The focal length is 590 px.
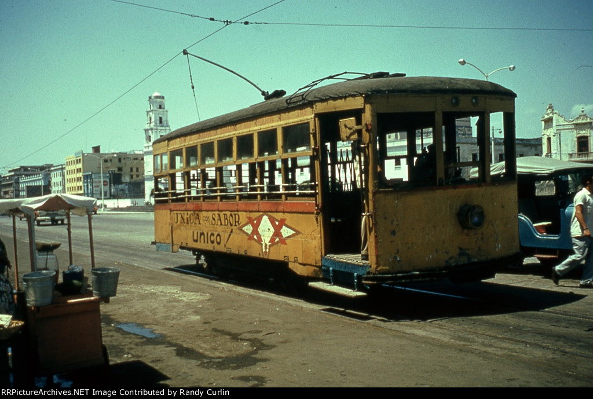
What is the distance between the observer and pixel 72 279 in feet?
19.9

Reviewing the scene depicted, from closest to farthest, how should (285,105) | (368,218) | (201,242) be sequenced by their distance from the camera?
(368,218)
(285,105)
(201,242)

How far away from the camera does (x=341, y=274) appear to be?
327 inches

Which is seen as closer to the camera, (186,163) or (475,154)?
(475,154)

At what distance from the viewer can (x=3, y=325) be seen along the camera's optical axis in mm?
4055

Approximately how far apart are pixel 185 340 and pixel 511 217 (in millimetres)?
4941

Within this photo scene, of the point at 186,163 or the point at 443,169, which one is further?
the point at 186,163

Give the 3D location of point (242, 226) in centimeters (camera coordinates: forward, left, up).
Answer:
(1070, 97, -48)

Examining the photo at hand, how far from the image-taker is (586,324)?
7.04m

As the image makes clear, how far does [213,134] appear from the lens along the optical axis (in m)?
11.6

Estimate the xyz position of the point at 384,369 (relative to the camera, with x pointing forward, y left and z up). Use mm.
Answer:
(5520, -828, -1597)

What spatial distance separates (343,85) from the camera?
8.33 meters

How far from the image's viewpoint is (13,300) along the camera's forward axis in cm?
505

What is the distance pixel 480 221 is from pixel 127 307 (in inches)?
224

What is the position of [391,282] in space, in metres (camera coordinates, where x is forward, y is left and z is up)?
(7.67, -1.23, -1.09)

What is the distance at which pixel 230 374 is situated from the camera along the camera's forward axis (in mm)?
5641

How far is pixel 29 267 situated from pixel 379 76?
41.3 ft

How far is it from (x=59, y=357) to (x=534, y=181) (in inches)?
381

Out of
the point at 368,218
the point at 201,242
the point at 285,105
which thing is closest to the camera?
the point at 368,218

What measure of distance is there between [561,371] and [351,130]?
13.1 feet

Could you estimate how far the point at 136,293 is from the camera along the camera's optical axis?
35.7 feet

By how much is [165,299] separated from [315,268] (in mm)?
3004
